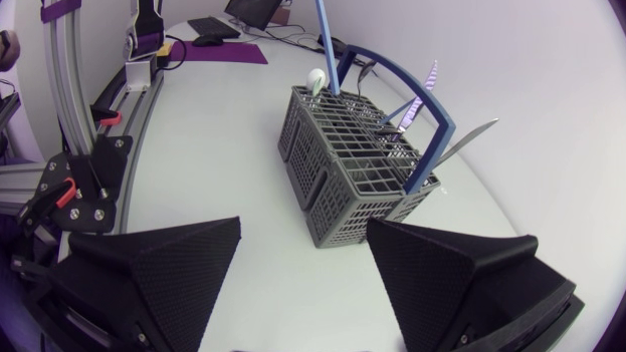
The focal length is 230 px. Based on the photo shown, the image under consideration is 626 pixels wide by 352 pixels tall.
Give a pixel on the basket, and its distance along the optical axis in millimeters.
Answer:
(356, 156), 260 millimeters

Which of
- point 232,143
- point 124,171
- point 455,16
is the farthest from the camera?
point 455,16

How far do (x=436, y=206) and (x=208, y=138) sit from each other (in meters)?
0.471

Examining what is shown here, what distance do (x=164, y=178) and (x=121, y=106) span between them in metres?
0.187

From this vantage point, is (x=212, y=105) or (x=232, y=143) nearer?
(x=232, y=143)

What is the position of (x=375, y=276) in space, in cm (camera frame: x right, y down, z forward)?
(8.5, 13.8, 28.4)

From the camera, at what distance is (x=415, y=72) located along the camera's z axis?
81.0cm

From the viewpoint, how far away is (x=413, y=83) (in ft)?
0.687

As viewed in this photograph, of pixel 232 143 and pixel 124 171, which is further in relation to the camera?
pixel 232 143

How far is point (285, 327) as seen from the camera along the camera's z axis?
0.680ft

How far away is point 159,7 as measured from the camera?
63.88 inches

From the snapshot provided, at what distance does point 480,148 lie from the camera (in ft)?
2.001

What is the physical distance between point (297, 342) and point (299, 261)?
0.104 metres

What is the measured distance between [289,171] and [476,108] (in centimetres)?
67.3

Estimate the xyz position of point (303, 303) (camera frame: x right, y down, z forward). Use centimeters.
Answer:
(-0.9, 14.7, 23.3)

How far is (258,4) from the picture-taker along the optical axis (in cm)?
84.4

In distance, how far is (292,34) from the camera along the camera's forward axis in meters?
1.171

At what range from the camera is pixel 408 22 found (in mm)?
775
